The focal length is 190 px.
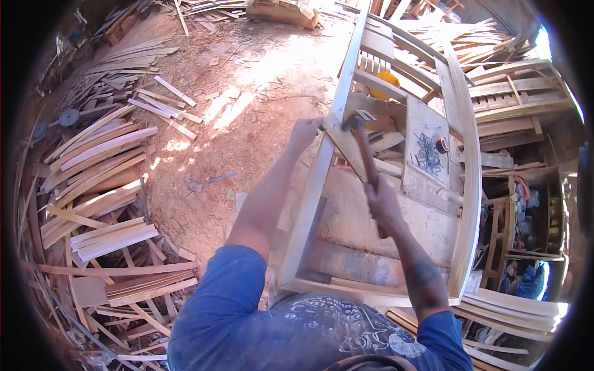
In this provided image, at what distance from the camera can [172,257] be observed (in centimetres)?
113.8

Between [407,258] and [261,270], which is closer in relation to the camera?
[261,270]

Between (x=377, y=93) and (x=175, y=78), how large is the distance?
1.90 metres

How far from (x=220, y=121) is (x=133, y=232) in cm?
108.2

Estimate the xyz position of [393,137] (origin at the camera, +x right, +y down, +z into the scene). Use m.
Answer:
(0.558, -0.330, 1.039)

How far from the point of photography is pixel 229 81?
1.47m

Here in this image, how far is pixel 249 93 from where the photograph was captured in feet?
4.87

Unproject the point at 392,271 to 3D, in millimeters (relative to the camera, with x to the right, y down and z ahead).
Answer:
(315, 280, 573)

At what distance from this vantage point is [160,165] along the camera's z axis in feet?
3.88

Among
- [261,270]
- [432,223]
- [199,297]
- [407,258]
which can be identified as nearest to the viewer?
[199,297]

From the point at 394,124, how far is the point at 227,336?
1.26 m

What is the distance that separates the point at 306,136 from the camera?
1.514ft

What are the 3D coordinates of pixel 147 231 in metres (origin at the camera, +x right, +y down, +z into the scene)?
(-1.065, 0.280, 0.960)

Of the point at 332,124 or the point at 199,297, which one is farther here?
the point at 332,124

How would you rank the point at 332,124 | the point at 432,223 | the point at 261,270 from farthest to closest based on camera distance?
the point at 432,223
the point at 332,124
the point at 261,270

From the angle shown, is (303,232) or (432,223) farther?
(432,223)

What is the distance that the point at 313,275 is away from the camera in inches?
18.14

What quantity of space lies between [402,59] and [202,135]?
8.776ft

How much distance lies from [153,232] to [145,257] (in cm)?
27.4

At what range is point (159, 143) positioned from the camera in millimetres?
1208

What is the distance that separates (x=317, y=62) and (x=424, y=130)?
146.6 cm

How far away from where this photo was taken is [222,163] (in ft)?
4.39

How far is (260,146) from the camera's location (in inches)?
56.29
